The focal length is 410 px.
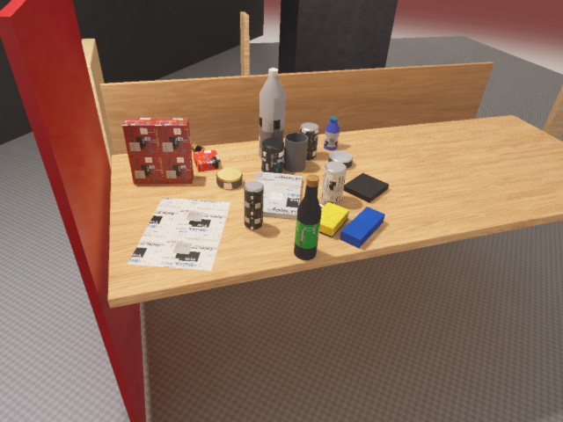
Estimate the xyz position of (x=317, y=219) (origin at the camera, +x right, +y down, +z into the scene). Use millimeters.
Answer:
(86, 20, 992)

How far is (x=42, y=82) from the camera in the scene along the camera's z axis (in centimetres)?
69.4

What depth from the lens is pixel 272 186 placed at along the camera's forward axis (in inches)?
51.43

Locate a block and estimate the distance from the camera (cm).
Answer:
[361,227], 113.7 cm

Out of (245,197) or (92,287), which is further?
(245,197)

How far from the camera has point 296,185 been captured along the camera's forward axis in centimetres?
132.1

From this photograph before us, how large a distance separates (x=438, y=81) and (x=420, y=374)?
4.370ft

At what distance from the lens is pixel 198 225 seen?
3.802 ft

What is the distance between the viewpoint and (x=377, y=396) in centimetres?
153.1

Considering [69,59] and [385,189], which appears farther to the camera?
[385,189]

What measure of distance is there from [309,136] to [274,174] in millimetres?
194

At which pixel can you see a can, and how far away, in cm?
(229,178), 130.1 cm

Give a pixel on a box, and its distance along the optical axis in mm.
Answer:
(207, 160), 1400 mm

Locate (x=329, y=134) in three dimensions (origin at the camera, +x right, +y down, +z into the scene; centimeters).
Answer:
(17.8, -28.5, 152.7)

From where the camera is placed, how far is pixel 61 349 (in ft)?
5.347

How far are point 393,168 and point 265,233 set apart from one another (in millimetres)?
596

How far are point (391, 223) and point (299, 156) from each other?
1.269 feet

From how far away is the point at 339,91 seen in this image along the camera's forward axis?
1850mm

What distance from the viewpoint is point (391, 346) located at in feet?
5.609

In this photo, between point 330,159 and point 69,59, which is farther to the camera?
point 330,159
